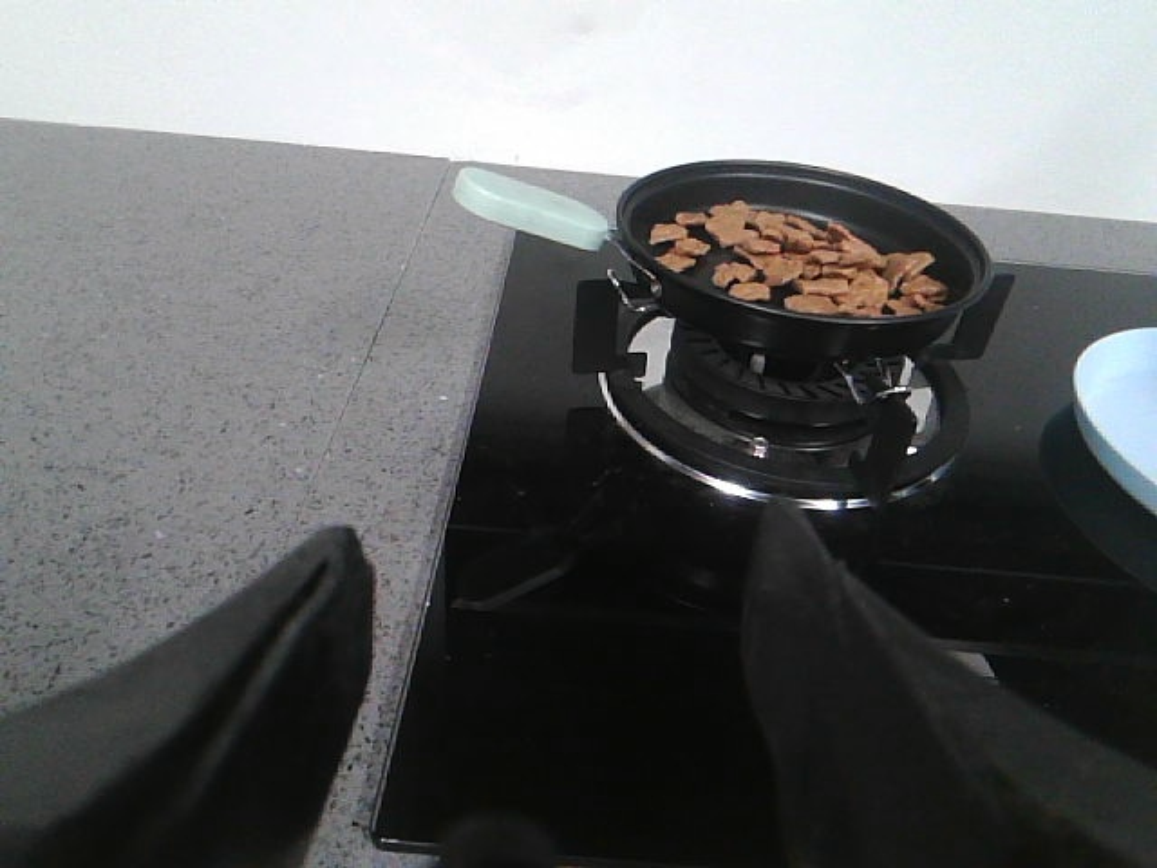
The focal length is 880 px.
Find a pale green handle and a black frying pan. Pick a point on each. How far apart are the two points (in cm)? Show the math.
Pale green handle: at (512, 203), depth ≈ 33.3 cm
Black frying pan: at (886, 216), depth ≈ 44.8 cm
Gap across the image ≈ 18.1 cm
Depth gap = 44.8 - 33.3 = 11.5 cm
Distance = √(gap across the image² + depth gap²) = √(18.1² + 11.5²) = 21.4 cm
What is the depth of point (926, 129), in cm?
63.8
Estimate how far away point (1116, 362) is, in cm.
45.6
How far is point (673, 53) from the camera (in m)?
0.614
